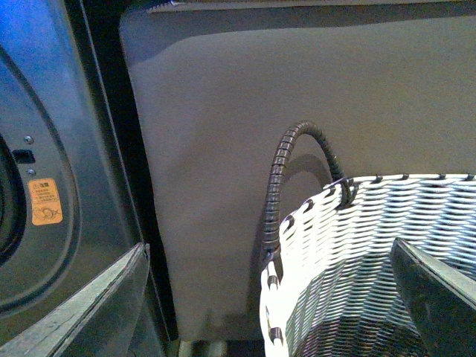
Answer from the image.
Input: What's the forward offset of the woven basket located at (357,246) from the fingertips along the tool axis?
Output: Around 20.2 centimeters.
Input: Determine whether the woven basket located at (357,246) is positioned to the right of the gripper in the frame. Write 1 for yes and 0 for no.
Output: 1
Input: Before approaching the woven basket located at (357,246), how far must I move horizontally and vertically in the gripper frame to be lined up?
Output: Right by 13.9 centimeters / down by 18.3 centimeters.
